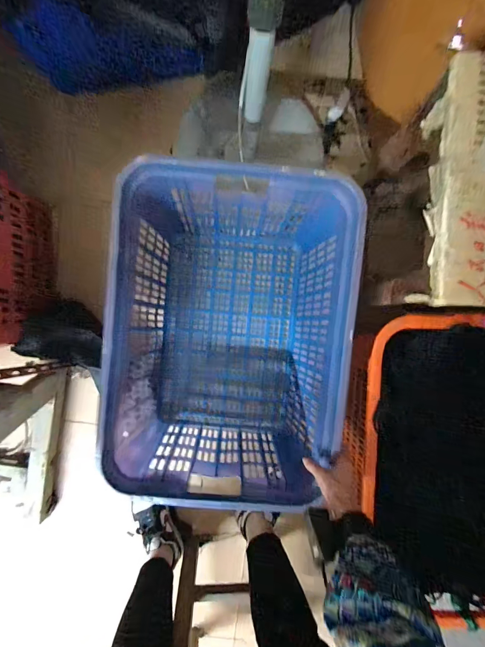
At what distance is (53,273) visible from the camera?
0.762 m

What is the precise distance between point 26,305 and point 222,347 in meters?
0.467

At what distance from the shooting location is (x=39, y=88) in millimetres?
667

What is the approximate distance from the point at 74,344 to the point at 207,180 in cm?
50.9

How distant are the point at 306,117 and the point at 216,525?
3.534 ft

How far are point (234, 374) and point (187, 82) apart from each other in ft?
2.312

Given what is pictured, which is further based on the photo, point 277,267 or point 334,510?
point 277,267

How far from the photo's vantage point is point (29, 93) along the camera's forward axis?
660 mm

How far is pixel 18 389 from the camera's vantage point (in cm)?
63.1

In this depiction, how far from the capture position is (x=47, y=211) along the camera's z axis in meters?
0.757

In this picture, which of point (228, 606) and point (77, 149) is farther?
point (228, 606)

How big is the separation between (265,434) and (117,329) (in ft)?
1.570

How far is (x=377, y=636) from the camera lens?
29.3 centimetres

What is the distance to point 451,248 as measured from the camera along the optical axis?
43.4 centimetres

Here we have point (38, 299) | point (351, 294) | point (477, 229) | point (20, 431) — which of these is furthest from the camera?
point (20, 431)

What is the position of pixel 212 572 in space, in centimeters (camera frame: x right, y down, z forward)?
(-8.2, 67.1, 80.1)

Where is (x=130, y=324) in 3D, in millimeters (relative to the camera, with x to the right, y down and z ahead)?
(-224, 7, 623)

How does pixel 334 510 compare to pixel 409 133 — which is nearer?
pixel 334 510

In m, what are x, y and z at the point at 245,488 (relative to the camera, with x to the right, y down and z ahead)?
(0.004, 0.317, 0.581)

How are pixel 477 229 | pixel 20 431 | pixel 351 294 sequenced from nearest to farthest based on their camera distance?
pixel 477 229, pixel 351 294, pixel 20 431

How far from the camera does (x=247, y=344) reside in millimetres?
852

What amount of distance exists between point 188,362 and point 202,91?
2.142 feet

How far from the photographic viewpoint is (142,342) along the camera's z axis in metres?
0.695
